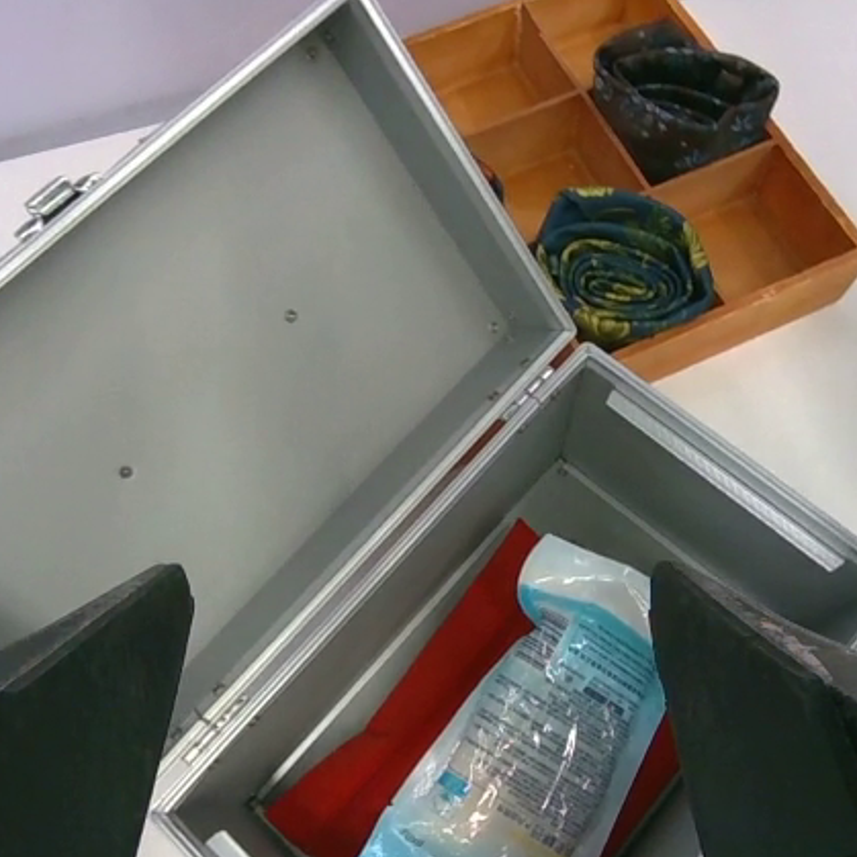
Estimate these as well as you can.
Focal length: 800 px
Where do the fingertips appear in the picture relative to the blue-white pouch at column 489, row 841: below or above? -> In the picture, the fingertips are above the blue-white pouch at column 489, row 841.
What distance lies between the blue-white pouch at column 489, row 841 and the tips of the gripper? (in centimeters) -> I'd put it at 22.3 cm.
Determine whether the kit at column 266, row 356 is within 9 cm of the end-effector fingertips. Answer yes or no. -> No
